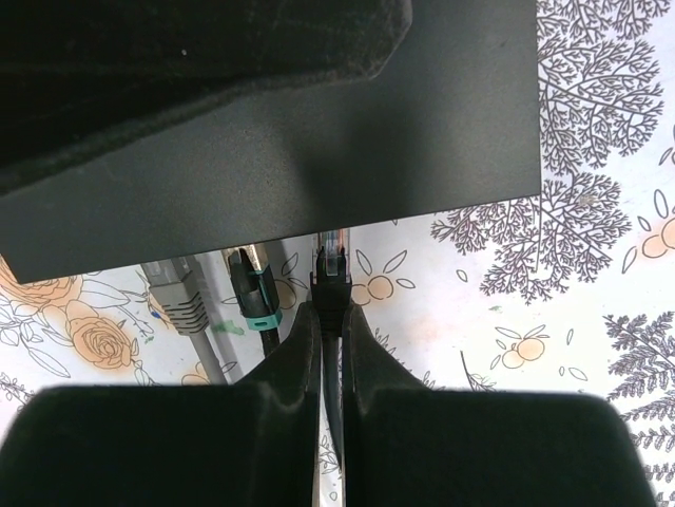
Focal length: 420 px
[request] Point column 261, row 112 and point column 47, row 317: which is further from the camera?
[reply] Point column 47, row 317
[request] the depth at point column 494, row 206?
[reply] 13.2 cm
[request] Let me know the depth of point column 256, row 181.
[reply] 11.0 cm
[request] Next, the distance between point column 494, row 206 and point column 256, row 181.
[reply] 7.5 cm
